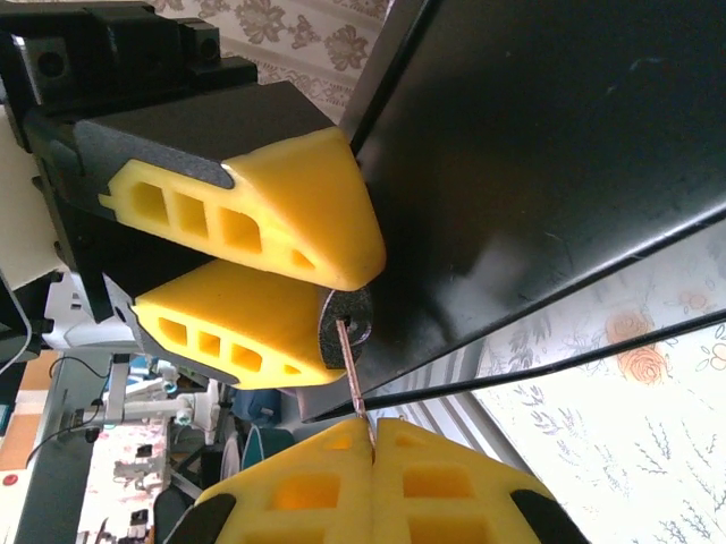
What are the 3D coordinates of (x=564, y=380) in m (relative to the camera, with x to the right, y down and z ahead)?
(0.136, 0.074, 0.302)

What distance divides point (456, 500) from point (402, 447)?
17 mm

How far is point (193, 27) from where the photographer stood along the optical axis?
130 mm

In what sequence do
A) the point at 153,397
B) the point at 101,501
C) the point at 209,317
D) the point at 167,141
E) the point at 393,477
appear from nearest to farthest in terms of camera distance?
1. the point at 393,477
2. the point at 167,141
3. the point at 209,317
4. the point at 153,397
5. the point at 101,501

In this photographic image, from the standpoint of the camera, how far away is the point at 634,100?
0.202 ft

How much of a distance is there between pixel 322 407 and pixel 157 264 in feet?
0.29

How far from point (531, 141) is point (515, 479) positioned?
2.23 inches

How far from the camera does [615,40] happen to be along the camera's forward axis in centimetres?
6.4

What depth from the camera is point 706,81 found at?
0.06 m

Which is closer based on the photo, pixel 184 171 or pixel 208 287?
pixel 184 171

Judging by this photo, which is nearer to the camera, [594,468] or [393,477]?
[393,477]

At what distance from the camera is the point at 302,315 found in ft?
0.42

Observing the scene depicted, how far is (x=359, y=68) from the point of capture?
2.358 feet

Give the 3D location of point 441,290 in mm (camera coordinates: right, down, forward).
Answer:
(19, 5, 110)

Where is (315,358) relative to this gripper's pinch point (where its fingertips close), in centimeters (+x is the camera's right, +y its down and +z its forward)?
(-1.5, -1.2, 2.7)

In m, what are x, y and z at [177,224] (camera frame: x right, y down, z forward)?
(-0.043, -0.011, 0.102)

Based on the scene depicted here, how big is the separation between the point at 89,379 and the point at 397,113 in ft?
3.07

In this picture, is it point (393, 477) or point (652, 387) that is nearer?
point (393, 477)

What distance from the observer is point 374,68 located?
0.12 metres

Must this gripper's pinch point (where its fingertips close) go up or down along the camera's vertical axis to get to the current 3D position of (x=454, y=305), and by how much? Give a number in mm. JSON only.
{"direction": "up", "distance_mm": 28}

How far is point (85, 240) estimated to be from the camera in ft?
0.41

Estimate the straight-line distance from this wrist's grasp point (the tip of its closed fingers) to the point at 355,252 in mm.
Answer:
41

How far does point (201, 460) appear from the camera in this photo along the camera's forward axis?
11.262 ft

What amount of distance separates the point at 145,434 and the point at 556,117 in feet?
13.12

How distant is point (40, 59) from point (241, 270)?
0.07 m

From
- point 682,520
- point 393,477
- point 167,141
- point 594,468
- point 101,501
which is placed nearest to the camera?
point 393,477

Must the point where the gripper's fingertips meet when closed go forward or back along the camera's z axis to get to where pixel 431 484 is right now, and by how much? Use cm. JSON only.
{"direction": "back", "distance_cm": 2.2}
